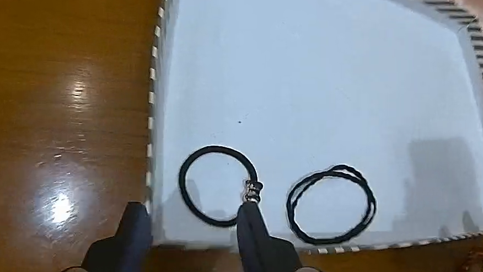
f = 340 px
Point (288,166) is 0 inches above the table.
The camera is 7 inches above the table.
